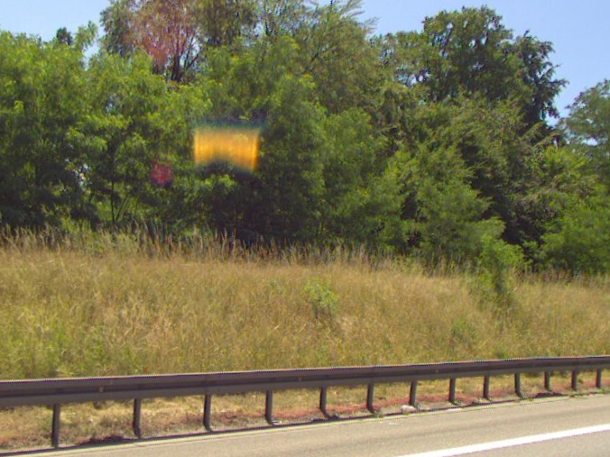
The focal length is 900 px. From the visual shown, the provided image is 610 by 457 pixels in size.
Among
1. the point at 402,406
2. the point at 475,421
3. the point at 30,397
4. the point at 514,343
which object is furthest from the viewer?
the point at 514,343

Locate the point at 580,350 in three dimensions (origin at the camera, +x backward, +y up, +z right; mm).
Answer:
(-25863, -3250, 7412)

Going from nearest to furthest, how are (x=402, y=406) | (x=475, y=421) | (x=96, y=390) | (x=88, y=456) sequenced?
(x=88, y=456)
(x=96, y=390)
(x=475, y=421)
(x=402, y=406)

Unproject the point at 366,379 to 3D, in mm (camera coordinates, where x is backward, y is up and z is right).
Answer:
(-15493, -2470, 1025)

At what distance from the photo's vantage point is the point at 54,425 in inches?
433

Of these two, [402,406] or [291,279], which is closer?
[402,406]

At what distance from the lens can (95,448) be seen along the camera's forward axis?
10519mm

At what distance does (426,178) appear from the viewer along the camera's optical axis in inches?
1706

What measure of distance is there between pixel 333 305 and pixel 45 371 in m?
8.59

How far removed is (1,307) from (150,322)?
302 centimetres

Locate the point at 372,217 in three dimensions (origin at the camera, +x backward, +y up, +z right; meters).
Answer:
(-36.32, 0.38, 2.52)

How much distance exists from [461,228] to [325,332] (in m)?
25.5

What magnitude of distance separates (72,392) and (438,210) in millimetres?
32252

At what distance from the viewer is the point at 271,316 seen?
692 inches

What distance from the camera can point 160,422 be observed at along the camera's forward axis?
12194 mm

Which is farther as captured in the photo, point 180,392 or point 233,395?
point 233,395

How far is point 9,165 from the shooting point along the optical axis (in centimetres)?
2348

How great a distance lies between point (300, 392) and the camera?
636 inches

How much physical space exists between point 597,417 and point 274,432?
19.1ft

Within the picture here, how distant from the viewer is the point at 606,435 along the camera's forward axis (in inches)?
497

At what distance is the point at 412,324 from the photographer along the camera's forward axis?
22.0 meters

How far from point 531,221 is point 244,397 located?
137 feet

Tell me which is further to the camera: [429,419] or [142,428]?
[429,419]
